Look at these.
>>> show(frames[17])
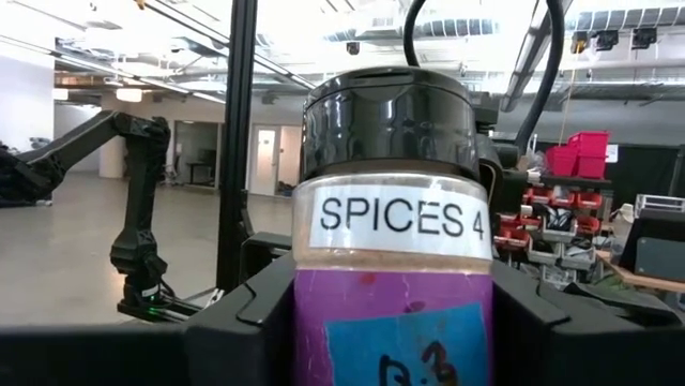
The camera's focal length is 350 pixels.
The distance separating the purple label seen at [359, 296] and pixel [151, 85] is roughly 6.24 m.
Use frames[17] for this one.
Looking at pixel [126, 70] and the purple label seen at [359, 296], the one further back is pixel [126, 70].
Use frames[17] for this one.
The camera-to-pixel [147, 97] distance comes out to 5.44 m.
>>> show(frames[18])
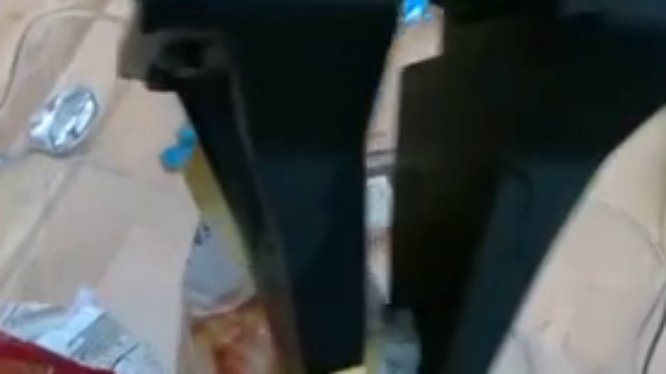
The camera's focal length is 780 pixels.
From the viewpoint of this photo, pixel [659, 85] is 0.12 m away.
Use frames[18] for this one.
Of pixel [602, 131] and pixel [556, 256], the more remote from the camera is pixel [556, 256].
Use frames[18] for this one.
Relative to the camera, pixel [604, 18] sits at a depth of 0.11 m.
